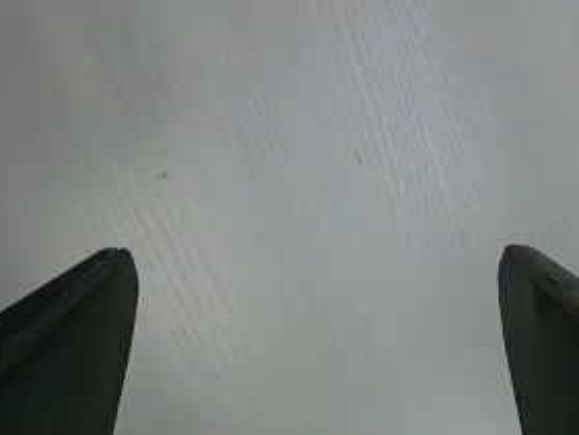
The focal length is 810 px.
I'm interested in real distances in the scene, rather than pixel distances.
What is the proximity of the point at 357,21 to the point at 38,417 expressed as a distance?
271mm

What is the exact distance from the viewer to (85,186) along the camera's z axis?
1.058ft

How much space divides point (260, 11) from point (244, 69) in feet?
0.081

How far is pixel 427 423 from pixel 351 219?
0.114 m

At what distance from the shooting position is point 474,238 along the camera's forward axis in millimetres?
385

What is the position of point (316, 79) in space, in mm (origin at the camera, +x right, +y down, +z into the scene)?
(12, -59, 343)

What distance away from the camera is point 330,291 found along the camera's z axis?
36.7 cm

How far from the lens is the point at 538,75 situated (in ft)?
1.236

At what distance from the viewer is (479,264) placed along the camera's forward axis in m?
0.389

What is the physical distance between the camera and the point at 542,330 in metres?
0.120

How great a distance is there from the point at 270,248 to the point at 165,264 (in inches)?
1.81

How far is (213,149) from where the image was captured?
33.6cm

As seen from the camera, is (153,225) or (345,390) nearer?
(153,225)

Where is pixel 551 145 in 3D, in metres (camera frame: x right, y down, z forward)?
(0.128, -0.035, 0.388)

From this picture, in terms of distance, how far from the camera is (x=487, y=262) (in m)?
0.390

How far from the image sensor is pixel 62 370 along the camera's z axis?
11.1 cm

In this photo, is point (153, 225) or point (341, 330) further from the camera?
point (341, 330)

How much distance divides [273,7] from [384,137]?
76 mm

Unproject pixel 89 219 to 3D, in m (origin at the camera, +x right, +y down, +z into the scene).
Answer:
(-0.080, 0.001, 0.326)

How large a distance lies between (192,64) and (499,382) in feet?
0.725
